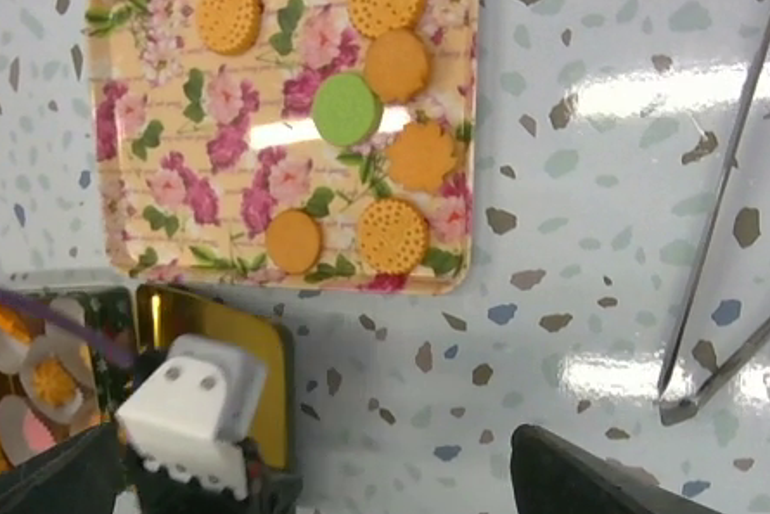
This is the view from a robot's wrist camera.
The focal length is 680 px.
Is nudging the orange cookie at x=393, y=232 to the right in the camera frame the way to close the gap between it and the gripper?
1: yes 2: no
2
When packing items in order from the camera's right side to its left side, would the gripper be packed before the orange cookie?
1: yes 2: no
2
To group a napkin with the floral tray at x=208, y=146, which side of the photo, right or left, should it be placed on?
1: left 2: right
1
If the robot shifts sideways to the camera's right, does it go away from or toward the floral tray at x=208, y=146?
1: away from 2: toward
1
